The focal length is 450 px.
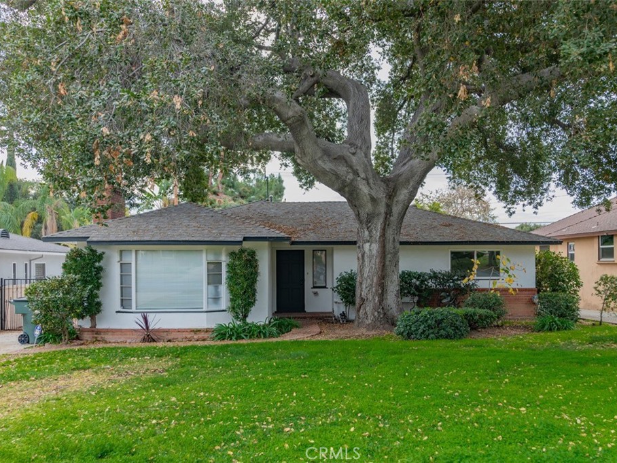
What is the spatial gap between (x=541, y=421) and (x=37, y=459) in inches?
216

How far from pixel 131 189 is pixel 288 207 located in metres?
8.95

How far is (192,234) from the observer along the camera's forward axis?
11.5 m

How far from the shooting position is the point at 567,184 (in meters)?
12.4

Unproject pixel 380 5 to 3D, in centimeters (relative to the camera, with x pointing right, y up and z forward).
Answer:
(135, 422, 839)

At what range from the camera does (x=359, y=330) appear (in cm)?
1169

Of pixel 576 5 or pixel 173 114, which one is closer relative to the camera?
pixel 576 5

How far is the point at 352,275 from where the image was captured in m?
14.1

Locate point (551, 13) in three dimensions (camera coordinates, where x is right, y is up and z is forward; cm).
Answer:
(414, 370, 765)

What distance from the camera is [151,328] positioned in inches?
456

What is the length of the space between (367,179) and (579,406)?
6.86 meters

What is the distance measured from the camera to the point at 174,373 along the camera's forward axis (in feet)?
25.5

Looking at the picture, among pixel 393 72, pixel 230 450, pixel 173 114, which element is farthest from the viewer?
pixel 393 72

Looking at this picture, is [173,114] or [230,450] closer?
[230,450]

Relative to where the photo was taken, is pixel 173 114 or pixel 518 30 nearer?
pixel 173 114

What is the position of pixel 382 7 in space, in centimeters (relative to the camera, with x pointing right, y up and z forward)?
(139, 422, 849)

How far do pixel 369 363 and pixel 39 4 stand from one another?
1065 cm

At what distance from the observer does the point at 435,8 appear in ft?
26.1

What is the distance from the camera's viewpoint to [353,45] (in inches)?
393

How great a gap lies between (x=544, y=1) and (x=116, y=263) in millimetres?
11101

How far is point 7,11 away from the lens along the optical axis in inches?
427

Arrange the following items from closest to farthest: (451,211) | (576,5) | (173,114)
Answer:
(576,5) < (173,114) < (451,211)

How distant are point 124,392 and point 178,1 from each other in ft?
21.9
